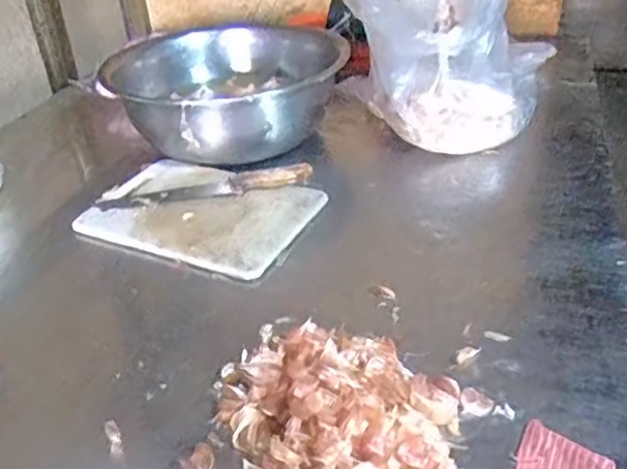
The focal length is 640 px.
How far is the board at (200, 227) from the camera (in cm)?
101.8
